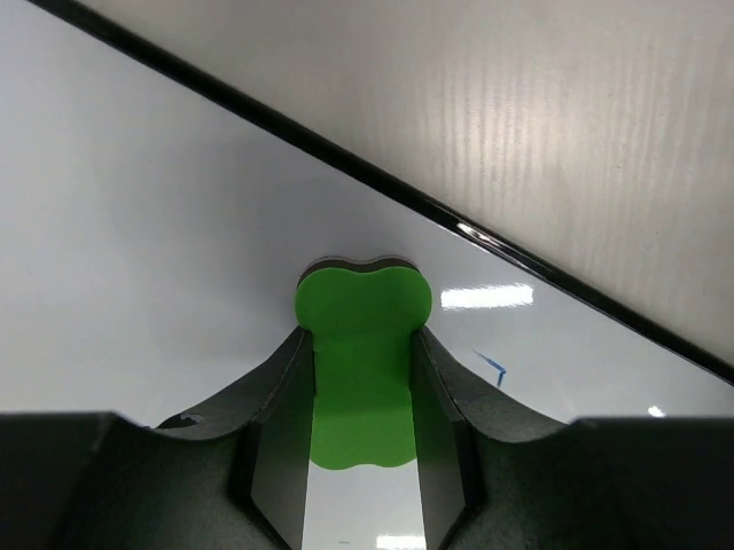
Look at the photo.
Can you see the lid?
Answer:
no
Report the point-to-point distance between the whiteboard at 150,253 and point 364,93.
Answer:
8.4cm
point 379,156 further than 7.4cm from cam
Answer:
yes
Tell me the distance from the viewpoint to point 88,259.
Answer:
14.5cm
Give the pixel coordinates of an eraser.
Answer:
361,367
